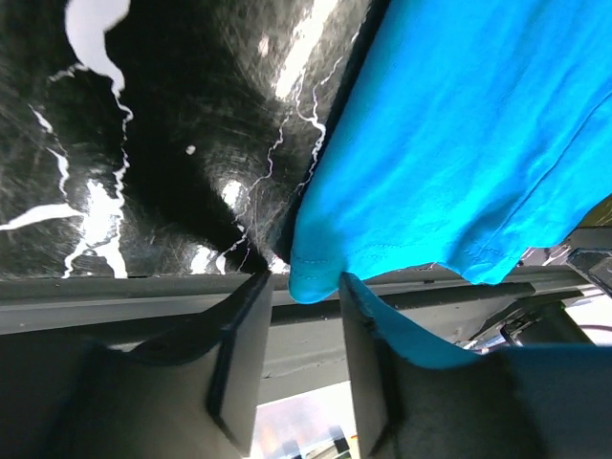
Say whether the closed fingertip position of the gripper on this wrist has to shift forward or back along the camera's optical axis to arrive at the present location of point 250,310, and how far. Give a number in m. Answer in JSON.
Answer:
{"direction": "back", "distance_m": 0.046}

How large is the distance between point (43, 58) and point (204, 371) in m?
0.062

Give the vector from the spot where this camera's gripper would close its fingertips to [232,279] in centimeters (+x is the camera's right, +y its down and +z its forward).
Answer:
(-2.8, -0.1, 0.1)

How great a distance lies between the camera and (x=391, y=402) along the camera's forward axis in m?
0.062

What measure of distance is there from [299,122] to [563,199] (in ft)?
0.570

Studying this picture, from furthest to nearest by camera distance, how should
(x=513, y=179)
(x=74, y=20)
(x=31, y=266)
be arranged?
(x=513, y=179) > (x=31, y=266) > (x=74, y=20)

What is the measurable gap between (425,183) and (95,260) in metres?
0.112

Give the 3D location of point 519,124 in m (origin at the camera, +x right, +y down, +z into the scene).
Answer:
(0.078, -0.040, 0.135)

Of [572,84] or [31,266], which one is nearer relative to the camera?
[31,266]

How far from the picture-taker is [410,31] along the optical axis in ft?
0.284

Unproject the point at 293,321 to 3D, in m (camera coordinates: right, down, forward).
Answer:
(-0.008, 0.047, 0.197)

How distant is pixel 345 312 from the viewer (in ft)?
0.440

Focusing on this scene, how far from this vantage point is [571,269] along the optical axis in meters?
0.412

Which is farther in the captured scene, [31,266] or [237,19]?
[31,266]

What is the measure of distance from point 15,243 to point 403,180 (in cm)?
11.4

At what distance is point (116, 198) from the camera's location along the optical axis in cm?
9.4

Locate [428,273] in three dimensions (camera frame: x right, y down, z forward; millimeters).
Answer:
(85, 29, 262)

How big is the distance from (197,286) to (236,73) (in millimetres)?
86

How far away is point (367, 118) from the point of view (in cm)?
10.2

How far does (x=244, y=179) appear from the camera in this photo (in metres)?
0.106

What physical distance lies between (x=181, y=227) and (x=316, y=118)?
0.166 ft

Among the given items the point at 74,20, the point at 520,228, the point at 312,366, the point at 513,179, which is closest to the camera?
the point at 74,20

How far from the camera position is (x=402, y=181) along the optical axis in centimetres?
12.9

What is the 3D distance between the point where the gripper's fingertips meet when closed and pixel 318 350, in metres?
0.115

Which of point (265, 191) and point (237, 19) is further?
point (265, 191)

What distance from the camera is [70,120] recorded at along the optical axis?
0.245ft

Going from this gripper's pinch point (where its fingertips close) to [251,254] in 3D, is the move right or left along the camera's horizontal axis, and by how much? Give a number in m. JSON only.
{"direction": "left", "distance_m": 0.019}
